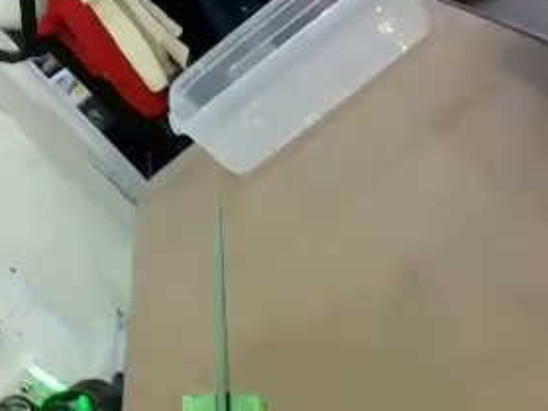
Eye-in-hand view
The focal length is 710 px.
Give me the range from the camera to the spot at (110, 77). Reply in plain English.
The spot at (110, 77) lies at roughly 7.0 feet from the camera.
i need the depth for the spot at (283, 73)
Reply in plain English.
The distance between the lens and the spot at (283, 73) is 2.5 feet.
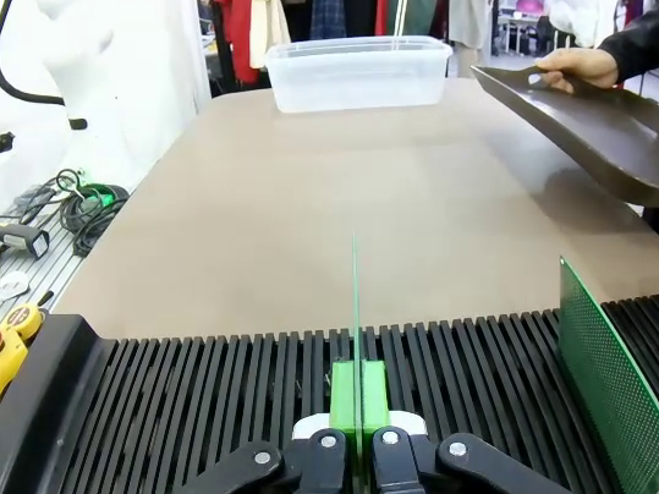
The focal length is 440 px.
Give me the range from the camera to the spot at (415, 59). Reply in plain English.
The spot at (415, 59) lies at roughly 2.2 feet from the camera.
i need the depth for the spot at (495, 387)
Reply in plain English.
The distance between the lens and the spot at (495, 387) is 0.7 feet.
